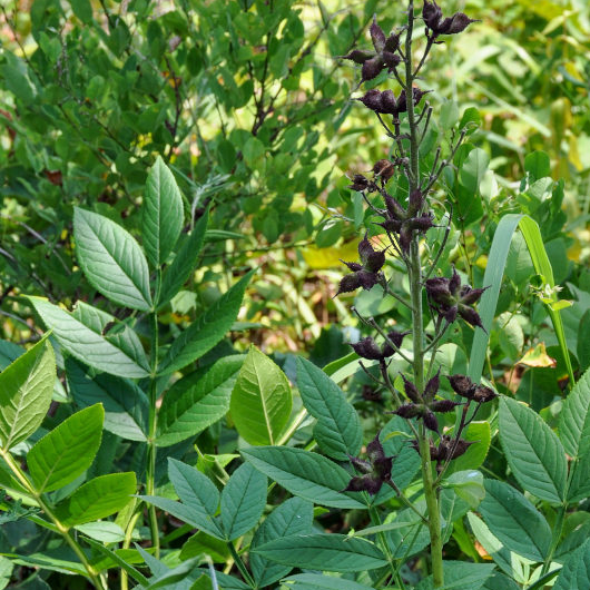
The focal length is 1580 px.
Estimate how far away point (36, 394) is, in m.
0.966
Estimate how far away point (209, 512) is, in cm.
96.9
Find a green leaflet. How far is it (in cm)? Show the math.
Position in the image: (324, 552)
Endpoints: (257, 549), (387, 560)
Size in the image = √((387 - 257)² + (560 - 549)²) = 130 px
Actual size ≈ 7.7 cm
Depth = focal length × actual size / size in the image = 1580 × 7.7 / 130 = 93.6 cm
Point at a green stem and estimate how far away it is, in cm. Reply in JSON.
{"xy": [421, 439], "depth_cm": 89.0}
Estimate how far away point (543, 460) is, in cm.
96.7
